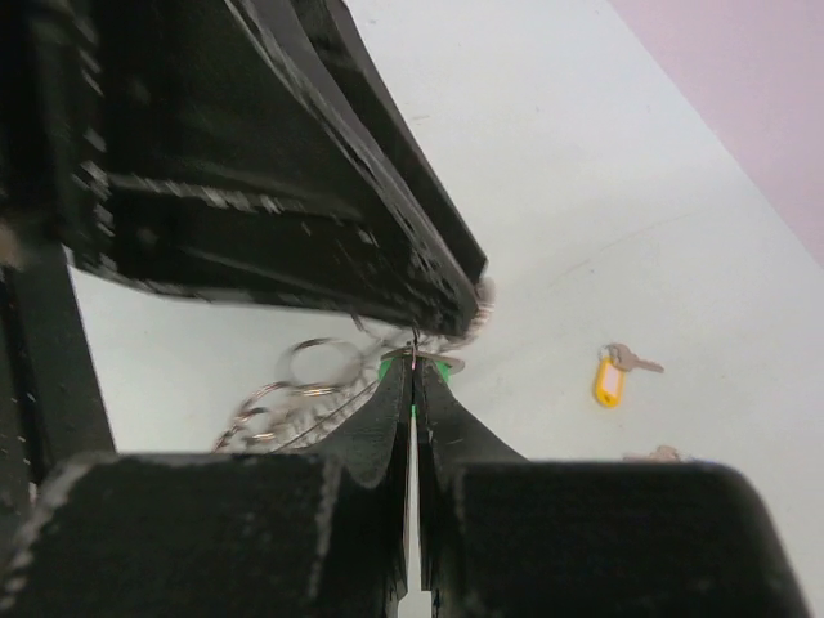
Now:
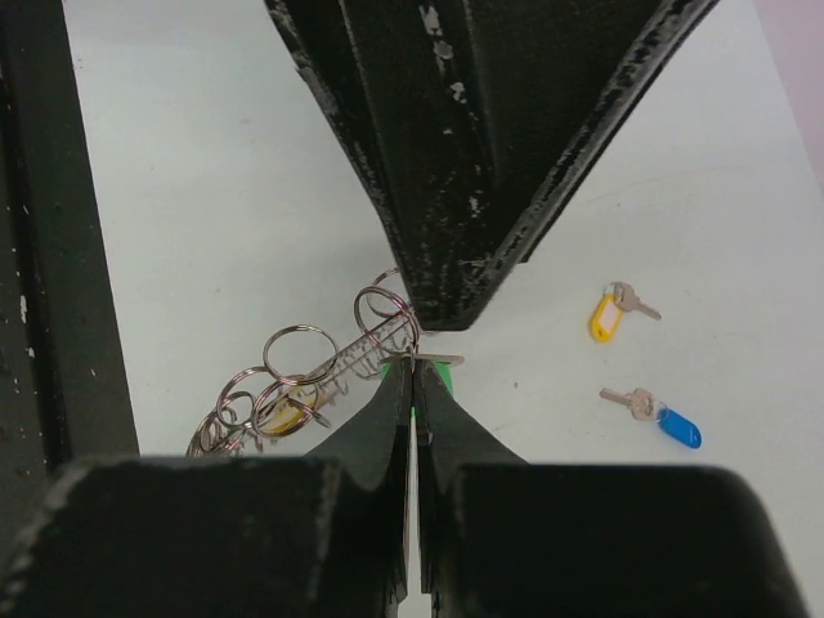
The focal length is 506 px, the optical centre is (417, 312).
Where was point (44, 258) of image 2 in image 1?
[52, 439]
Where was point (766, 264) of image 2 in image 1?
[751, 295]
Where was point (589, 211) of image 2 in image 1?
[565, 284]
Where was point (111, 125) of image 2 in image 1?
[105, 301]
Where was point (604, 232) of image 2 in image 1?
[585, 300]
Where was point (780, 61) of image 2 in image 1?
[704, 115]
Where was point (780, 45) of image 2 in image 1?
[699, 102]
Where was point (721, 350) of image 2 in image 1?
[733, 389]
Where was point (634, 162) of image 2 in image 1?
[596, 230]
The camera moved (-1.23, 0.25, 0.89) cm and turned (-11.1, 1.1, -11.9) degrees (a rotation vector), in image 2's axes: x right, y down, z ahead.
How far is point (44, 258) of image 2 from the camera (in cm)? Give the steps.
In image 1: (52, 439)
Lens distortion: small
Without the rotation = (52, 439) rotated by (11.1, -1.1, 11.9) degrees = (34, 262)
Shift in x = 34 - 44 = -10 px
Pixels from centre = 34 - 417 = -383 px
Depth = (focal length * move right - pixels from centre * move ahead) / shift = (506 * (-1.23) - (-383) * 0.89) / (-10) = (-622.38 - (-340.87)) / (-10) = -281.51 / (-10) = 28.2 cm
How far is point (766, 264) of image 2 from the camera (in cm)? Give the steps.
In image 1: (751, 295)
Lens distortion: small
Without the rotation = (751, 295) rotated by (11.1, -1.1, 11.9) degrees = (748, 266)
Shift in x = 748 - 766 = -18 px
Pixels from centre = 748 - 417 = 331 px
Depth = (focal length * move right - pixels from centre * move ahead) / shift = (506 * (-1.23) - 331 * 0.89) / (-18) = (-622.38 - 294.59) / (-18) = -916.97 / (-18) = 50.9 cm
